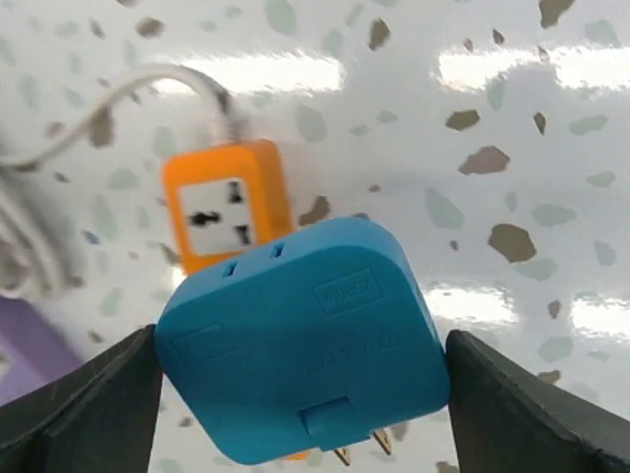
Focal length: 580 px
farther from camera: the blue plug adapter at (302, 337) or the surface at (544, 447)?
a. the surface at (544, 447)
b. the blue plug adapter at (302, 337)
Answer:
b.
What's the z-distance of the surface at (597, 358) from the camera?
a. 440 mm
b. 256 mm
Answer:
b.
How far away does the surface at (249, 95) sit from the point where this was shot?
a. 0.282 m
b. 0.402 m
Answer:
a.
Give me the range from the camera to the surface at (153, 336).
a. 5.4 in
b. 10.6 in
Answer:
a.
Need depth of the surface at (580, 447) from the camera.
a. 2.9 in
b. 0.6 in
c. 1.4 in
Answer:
a.
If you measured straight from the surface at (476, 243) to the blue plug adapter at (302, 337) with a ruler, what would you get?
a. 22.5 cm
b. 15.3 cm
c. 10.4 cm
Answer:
b.
